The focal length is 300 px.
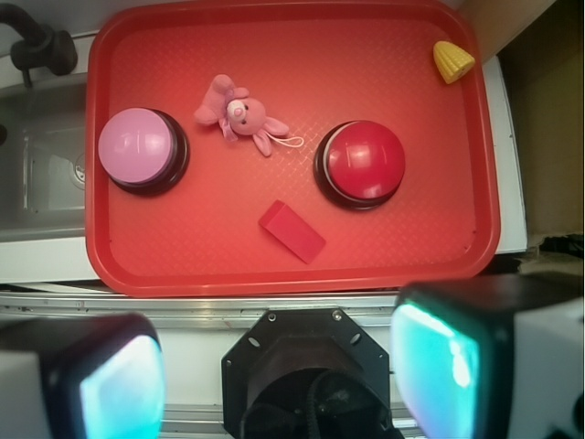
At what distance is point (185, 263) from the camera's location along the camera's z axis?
30.2 cm

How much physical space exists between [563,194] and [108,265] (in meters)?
0.461

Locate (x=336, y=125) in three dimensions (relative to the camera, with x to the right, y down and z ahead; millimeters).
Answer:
(61, -101, 309)

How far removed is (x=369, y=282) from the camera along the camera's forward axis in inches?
11.52

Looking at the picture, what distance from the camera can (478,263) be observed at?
0.965ft

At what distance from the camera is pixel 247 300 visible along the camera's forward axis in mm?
298

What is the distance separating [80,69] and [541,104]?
1.651 feet

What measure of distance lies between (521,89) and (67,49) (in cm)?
50.2

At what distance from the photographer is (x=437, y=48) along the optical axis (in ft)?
0.994

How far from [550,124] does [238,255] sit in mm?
344

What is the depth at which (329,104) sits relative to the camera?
0.310 m

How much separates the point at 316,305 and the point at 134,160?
219 millimetres

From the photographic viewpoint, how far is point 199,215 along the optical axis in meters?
0.304

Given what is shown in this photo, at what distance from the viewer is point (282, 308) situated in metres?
0.294

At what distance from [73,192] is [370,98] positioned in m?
0.345

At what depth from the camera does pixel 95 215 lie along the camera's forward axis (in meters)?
0.297

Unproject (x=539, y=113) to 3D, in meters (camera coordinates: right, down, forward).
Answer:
(0.275, -0.116, 0.289)

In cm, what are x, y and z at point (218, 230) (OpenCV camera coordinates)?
(-5.9, 0.6, 30.3)
